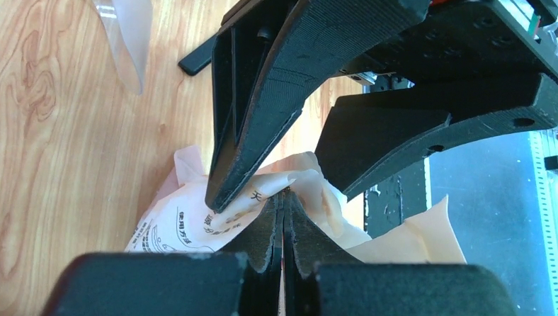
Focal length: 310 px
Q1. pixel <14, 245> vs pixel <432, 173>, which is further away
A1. pixel <432, 173>

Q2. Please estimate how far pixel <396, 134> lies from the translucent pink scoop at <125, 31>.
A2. 0.241 m

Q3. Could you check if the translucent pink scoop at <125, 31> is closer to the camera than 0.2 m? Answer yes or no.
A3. no

